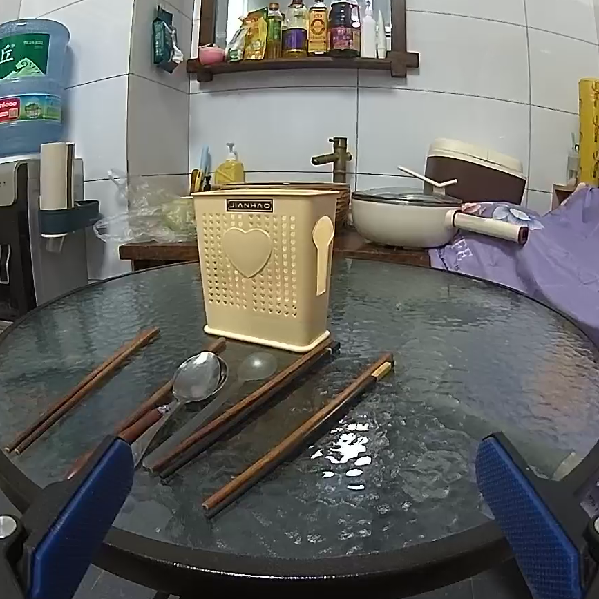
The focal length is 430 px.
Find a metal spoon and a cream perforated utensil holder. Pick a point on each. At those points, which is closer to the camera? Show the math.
Metal spoon: pixel (196, 380), depth: about 33.3 cm
Cream perforated utensil holder: pixel (265, 293), depth: about 42.3 cm
Compare the depths: 33.3 < 42.3
Closer: metal spoon
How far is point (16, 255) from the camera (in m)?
0.890
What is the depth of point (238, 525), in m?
0.208
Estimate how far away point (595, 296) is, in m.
0.675
